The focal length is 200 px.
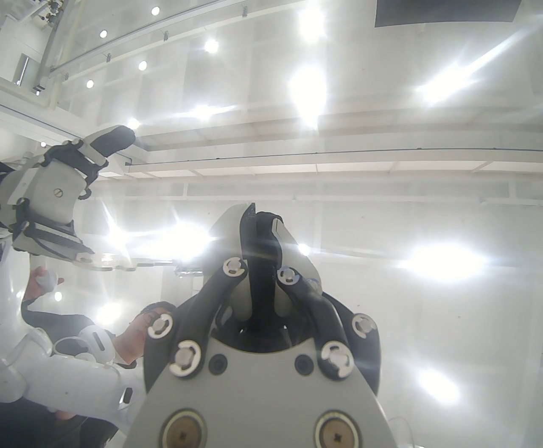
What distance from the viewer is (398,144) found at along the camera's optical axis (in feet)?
13.313

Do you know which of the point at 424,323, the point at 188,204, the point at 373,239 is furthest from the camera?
the point at 188,204

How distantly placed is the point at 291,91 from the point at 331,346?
521.2 centimetres

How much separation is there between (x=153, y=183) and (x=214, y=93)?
368.5cm

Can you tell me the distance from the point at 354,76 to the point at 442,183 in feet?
9.177

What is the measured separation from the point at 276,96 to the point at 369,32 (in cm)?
204.2

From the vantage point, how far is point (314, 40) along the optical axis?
3.747m

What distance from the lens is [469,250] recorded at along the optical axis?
340.3 cm

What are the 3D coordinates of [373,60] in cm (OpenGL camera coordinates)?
(206.3, 308.6, -361.2)

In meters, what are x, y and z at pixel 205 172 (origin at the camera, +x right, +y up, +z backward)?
(-1.748, 1.563, -6.090)

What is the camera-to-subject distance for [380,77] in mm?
3715

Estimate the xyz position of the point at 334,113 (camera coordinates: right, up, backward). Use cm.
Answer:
(152.8, 238.6, -429.2)

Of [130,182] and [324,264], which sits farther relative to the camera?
[130,182]

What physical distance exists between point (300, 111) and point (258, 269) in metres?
5.146

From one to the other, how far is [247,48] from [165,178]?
177.78 inches

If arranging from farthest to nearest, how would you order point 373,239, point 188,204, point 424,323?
point 188,204 → point 373,239 → point 424,323

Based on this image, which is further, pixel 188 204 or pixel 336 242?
pixel 188 204

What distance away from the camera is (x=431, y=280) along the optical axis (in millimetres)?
3372

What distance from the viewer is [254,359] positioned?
0.198 ft

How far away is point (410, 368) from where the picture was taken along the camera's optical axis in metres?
2.902

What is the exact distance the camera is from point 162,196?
22.261ft

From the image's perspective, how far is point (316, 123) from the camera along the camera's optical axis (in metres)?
4.504
